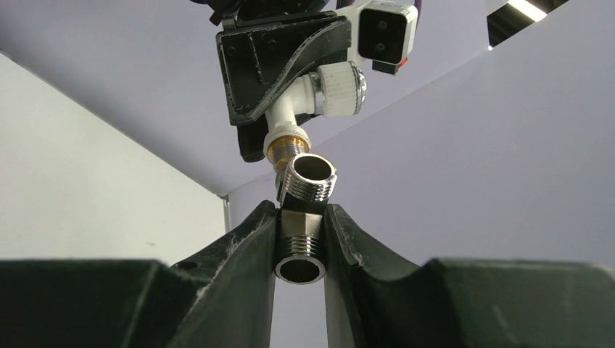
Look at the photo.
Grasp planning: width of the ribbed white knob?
2.9cm

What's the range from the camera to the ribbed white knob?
21.1cm

